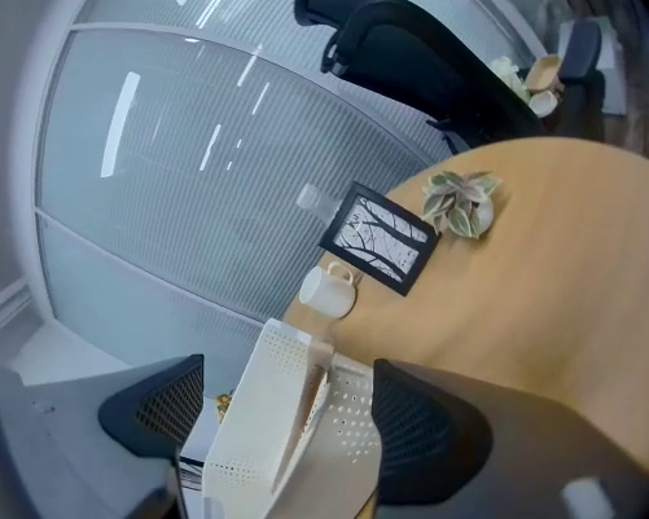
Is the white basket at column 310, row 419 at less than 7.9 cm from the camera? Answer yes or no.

No

